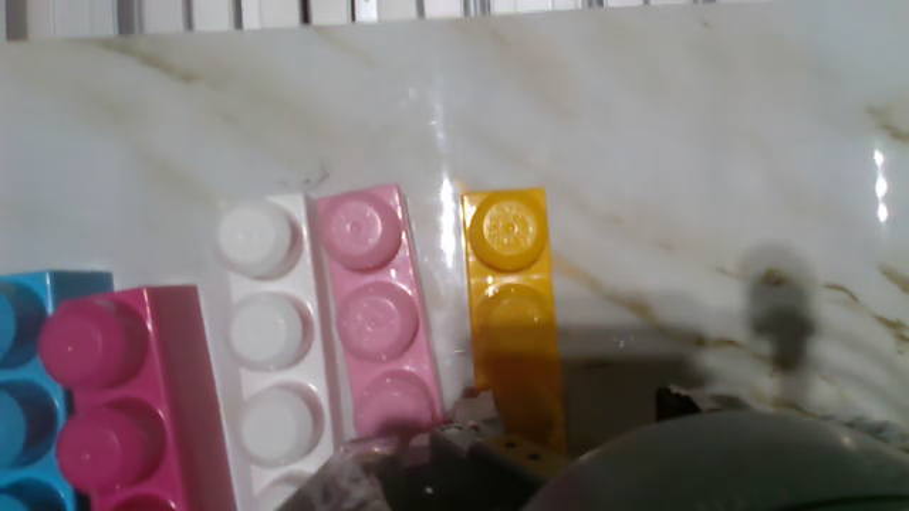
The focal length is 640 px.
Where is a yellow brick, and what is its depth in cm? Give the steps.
Position in the image: (506, 226)
Endpoints: (472, 326), (554, 319)
Size in the image = √((554 − 472)² + (326 − 319)²) = 82 px
True size ≈ 2.9 cm
Depth = focal length × true size ÷ size in the image = 640 × 2.9 ÷ 82 = 22.6 cm
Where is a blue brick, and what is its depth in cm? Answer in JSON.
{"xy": [36, 490], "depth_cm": 20.5}
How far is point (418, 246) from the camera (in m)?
0.25
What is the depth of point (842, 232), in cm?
25.4
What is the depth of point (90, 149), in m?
0.25
